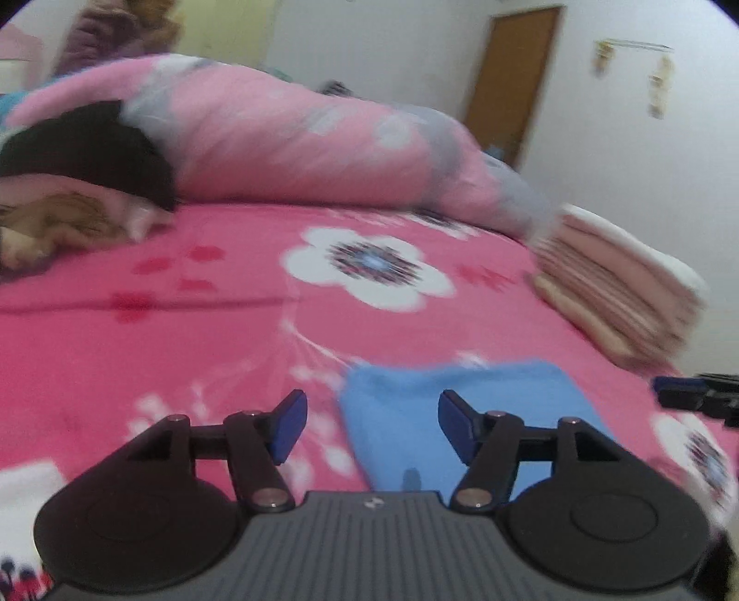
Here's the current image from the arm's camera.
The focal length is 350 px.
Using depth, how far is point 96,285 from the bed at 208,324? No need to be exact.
~14 cm

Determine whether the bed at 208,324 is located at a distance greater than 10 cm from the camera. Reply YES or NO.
YES

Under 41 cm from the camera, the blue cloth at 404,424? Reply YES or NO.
YES

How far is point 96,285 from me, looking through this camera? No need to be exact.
Depth: 26 cm.

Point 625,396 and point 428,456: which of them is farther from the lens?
Point 625,396 lies farther out.

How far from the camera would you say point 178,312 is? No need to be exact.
Close to 27 cm.

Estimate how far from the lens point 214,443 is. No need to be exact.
That's 8 cm.

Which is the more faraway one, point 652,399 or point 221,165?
Point 221,165 is further away.

